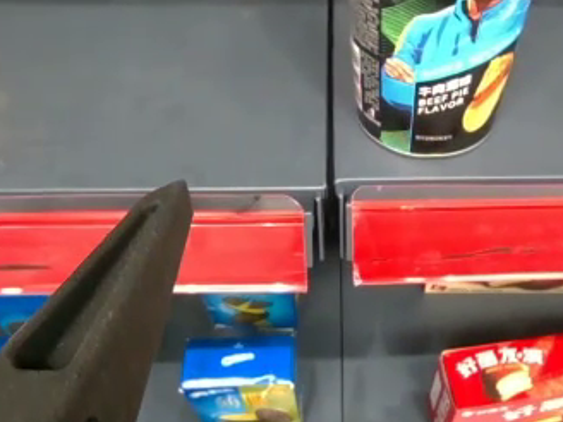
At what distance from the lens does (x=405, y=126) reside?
23.1 cm

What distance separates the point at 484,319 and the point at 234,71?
1.424 ft

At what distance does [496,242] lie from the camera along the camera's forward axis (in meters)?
0.236

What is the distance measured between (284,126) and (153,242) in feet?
0.551

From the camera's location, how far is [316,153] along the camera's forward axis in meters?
0.254

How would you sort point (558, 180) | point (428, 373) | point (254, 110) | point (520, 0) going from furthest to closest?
1. point (428, 373)
2. point (254, 110)
3. point (558, 180)
4. point (520, 0)

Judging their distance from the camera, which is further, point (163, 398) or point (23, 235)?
point (163, 398)

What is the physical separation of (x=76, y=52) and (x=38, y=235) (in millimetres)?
109

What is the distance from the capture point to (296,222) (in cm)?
24.4

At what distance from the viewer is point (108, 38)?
1.043 ft

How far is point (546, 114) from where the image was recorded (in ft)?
0.824

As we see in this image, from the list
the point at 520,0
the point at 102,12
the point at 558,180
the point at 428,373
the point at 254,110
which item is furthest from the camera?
the point at 428,373

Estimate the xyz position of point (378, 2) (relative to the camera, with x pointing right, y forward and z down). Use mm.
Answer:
(35, 197, -74)

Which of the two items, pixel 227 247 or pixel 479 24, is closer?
pixel 479 24

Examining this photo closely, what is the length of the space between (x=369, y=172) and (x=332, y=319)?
0.403 metres

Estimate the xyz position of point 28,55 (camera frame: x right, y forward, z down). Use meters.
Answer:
(-0.130, 0.316, -0.081)

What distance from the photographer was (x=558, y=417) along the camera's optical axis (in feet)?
1.593

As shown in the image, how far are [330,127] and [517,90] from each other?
0.094m

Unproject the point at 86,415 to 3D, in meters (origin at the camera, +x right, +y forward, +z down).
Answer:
(-0.026, 0.080, 0.028)

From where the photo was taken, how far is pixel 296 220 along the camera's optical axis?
0.243 meters

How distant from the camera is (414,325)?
603mm

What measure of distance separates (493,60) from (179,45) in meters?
0.170
